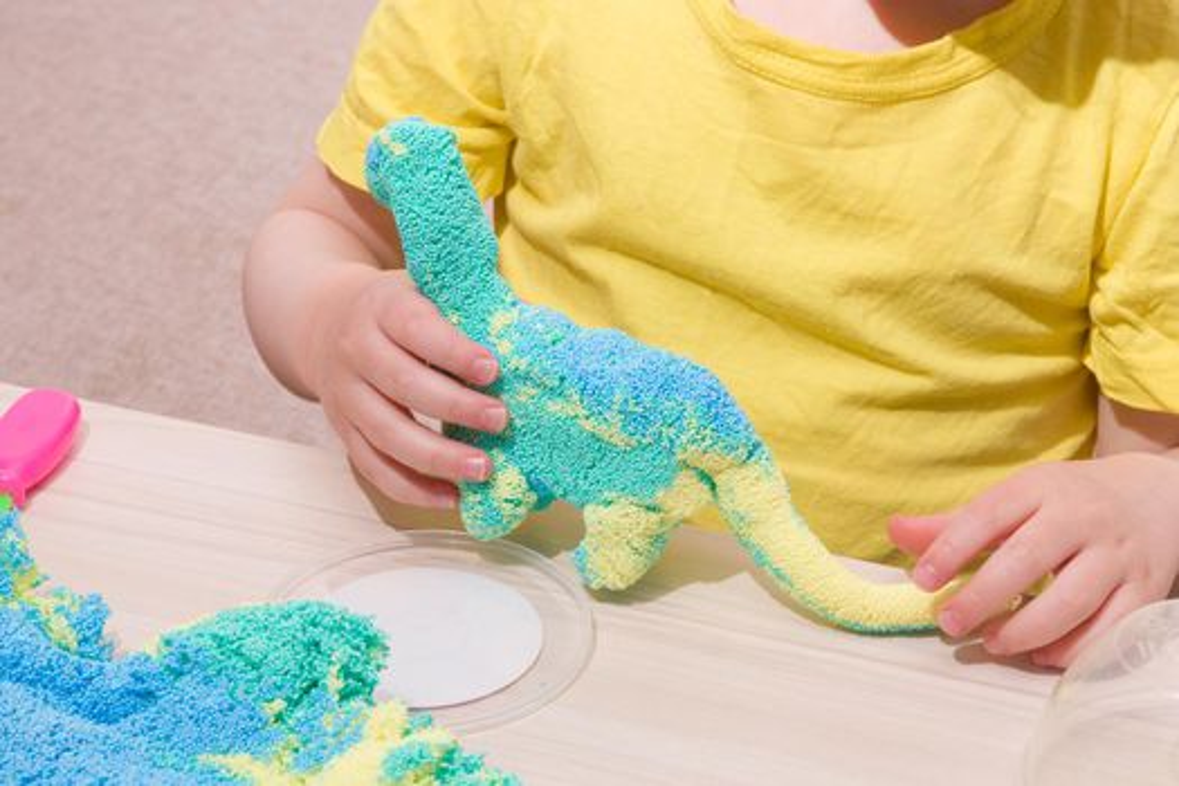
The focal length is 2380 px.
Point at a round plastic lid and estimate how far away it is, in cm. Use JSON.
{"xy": [463, 623], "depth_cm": 67.9}
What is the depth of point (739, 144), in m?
0.792
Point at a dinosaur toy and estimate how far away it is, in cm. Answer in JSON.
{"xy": [605, 416], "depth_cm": 65.9}
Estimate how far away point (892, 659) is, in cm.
67.7
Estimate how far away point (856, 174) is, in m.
0.783
